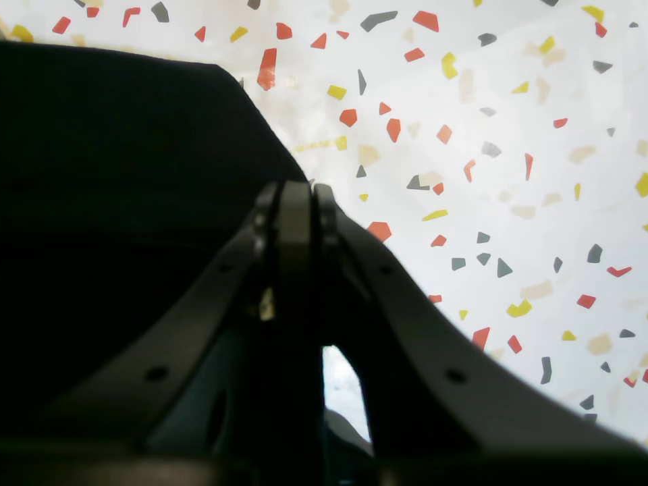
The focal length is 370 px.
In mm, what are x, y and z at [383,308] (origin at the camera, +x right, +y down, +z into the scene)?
(12, 13, 74)

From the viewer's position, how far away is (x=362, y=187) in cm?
19.7

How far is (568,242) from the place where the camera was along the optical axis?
206 mm

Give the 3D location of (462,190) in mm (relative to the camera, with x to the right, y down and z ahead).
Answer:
(73, -28, 201)

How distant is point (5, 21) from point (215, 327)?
0.216 m

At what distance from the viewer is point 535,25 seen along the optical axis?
0.650 ft

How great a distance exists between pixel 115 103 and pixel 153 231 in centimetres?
6.3

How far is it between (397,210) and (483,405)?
0.151 meters

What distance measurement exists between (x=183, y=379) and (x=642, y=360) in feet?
0.836

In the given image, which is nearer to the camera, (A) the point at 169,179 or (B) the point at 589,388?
(A) the point at 169,179

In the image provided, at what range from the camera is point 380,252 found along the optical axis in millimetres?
93

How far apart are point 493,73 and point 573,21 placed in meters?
0.050

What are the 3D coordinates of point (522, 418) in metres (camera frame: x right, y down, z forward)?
(0.027, 0.024, 0.052)

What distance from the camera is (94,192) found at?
0.170m

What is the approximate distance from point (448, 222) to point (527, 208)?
0.043m

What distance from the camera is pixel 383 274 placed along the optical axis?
0.085m

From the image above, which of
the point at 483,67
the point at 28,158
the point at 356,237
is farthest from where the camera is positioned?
the point at 483,67

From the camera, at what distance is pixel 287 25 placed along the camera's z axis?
7.46 inches

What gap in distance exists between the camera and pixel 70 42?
176mm

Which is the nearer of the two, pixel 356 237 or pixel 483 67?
pixel 356 237

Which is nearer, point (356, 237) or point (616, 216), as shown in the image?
point (356, 237)

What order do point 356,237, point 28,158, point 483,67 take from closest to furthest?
point 356,237
point 28,158
point 483,67

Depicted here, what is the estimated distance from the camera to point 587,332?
209 millimetres
